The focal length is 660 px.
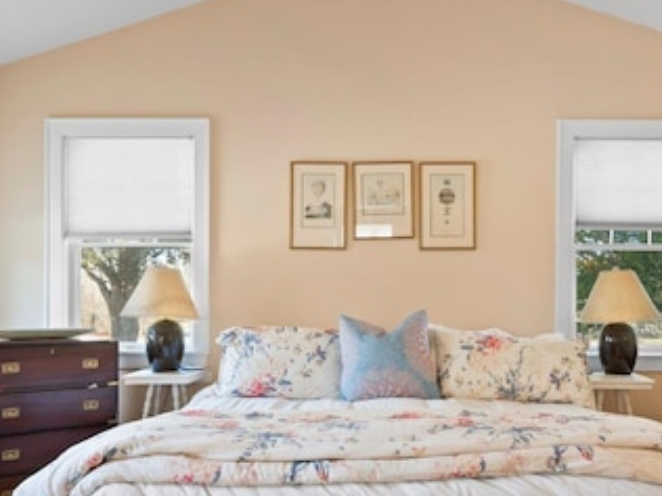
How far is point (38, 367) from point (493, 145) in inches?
111

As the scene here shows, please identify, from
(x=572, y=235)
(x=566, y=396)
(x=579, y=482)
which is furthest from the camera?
(x=572, y=235)

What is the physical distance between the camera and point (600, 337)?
3.66 meters

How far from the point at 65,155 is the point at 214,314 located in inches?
52.1

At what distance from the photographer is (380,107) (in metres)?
4.03

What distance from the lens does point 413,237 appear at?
13.0 ft

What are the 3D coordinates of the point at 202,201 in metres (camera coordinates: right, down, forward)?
(-0.76, -0.26, 4.04)

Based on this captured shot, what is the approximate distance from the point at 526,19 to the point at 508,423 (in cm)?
270

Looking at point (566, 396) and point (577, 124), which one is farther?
point (577, 124)

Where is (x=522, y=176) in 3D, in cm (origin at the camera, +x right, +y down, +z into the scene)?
(117, -42, 393)

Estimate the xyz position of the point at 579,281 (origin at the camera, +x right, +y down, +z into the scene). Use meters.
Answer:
(1.53, 0.21, 3.90)

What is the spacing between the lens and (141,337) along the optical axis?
4085mm

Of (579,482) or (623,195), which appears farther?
(623,195)

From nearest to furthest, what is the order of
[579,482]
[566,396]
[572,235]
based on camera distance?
1. [579,482]
2. [566,396]
3. [572,235]

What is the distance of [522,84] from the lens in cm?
397

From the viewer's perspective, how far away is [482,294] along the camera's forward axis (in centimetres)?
390

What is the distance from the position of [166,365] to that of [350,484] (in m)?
2.05

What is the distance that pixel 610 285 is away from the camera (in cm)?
348

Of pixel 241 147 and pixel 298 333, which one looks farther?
pixel 241 147

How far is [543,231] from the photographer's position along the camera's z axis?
3.89 meters

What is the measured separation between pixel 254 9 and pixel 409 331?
221 centimetres

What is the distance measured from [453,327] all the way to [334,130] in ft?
4.57

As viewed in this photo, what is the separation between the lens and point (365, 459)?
6.45 ft
